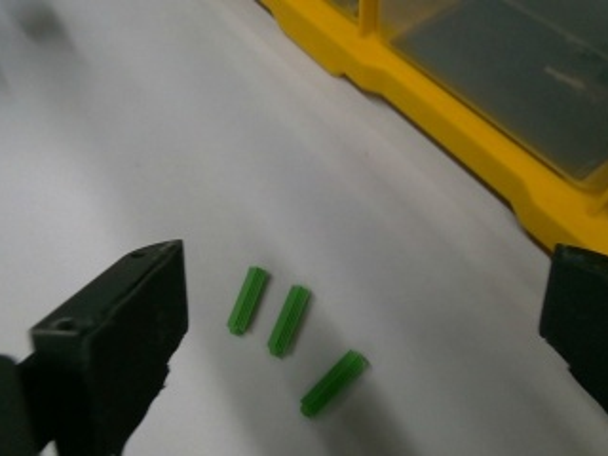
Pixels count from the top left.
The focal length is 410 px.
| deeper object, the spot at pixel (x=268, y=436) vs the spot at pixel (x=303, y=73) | spot at pixel (x=303, y=73) |
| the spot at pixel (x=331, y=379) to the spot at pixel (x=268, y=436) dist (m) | 0.026 |
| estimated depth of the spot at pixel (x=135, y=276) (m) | 0.075 |
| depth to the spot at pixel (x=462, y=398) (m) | 0.131 |
